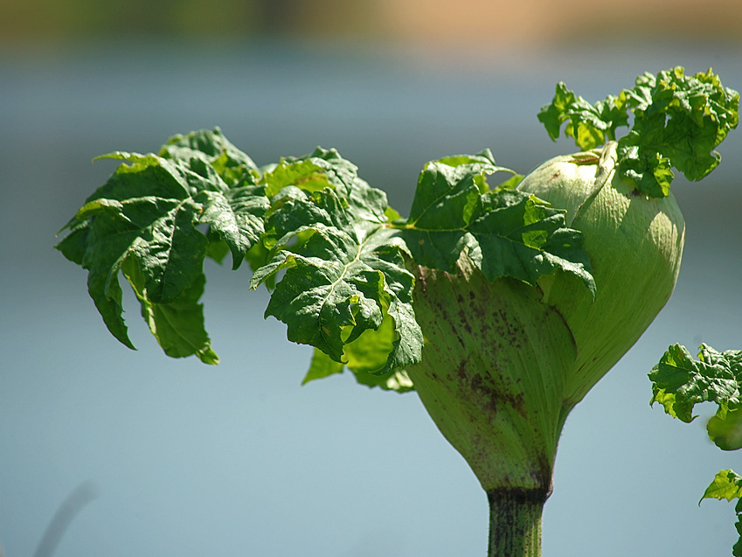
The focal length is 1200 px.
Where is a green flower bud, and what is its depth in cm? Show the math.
Position in the image: (544, 325)
Edges: (457, 449), (635, 189)
Apparent span = √((635 − 457)² + (449 − 189)²) = 315 px
Real span ≈ 13.0 cm
Distance from the camera = focal length × real span ÷ apparent span = 1200 × 13.0 ÷ 315 = 49.5 cm
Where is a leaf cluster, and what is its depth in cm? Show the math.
Position in the image: (302, 247)
Edges: (62, 242), (582, 251)
Apparent span = √((582 − 62)² + (251 − 242)²) = 520 px
Real span ≈ 20.5 cm
Distance from the camera = focal length × real span ÷ apparent span = 1200 × 20.5 ÷ 520 = 47.3 cm
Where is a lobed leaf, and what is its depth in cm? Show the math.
Position in the image: (166, 234)
Edges: (112, 332), (220, 133)
Apparent span = √((220 − 112)² + (332 − 133)²) = 226 px
Real span ≈ 9.1 cm
Distance from the camera = focal length × real span ÷ apparent span = 1200 × 9.1 ÷ 226 = 48.3 cm
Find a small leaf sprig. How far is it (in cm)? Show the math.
Position in the image: (655, 126)
Edges: (541, 121), (737, 126)
Apparent span = √((737 − 541)² + (126 − 121)²) = 196 px
Real span ≈ 8.1 cm
Distance from the camera = focal length × real span ÷ apparent span = 1200 × 8.1 ÷ 196 = 49.6 cm
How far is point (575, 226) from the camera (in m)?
0.482
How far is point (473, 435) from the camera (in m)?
0.503
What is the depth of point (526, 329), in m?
0.490
